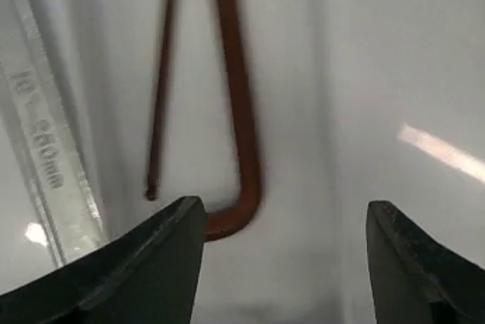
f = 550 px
1. Is the pixel column number of the thin hex key @ 165,27 higher than that of the image's centre column?
no
2. If the arm adds an item to the right end of the row formed by the silver wrench @ 23,97 and the thick brown hex key @ 228,41, which one does it go next to, the silver wrench @ 23,97 or the thick brown hex key @ 228,41?
the thick brown hex key
3. If the thin hex key @ 165,27 and the silver wrench @ 23,97 traded places, would the thin hex key @ 165,27 end up to the right or left of the silver wrench @ 23,97?
left
4. Scanning the photo from top to bottom, do you reach the silver wrench @ 23,97 after the thin hex key @ 165,27?
yes
